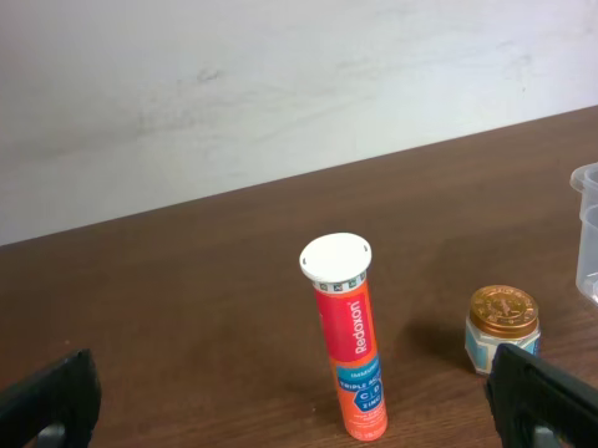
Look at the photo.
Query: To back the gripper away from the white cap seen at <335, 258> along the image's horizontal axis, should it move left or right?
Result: left
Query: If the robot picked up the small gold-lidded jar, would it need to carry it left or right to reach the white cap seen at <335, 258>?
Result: left
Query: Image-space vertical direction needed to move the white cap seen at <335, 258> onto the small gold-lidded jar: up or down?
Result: down
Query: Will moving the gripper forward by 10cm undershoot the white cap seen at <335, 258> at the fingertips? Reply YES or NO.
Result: NO
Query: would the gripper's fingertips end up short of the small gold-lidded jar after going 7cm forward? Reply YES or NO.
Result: YES
